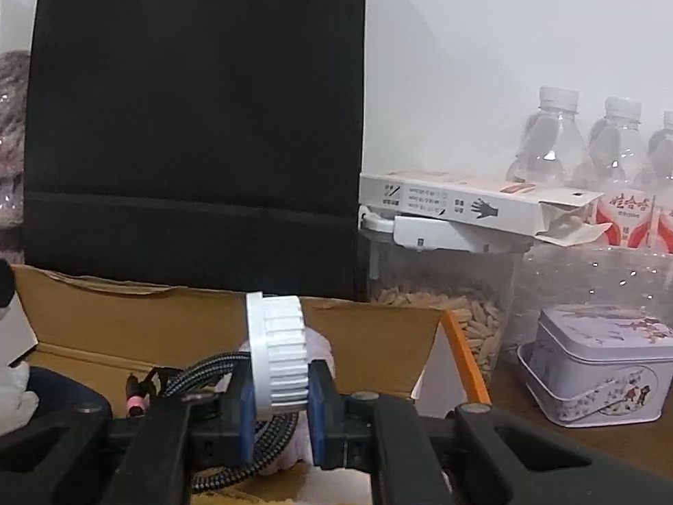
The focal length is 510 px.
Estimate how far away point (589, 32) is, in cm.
34.9
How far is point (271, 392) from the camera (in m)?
0.123
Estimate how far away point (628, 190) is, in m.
0.337
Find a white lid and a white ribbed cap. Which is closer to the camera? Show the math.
White lid: pixel (593, 334), depth ~ 29.0 cm
White ribbed cap: pixel (277, 327), depth ~ 13.2 cm
Comparison: 13.2 < 29.0
Closer to the camera: white ribbed cap
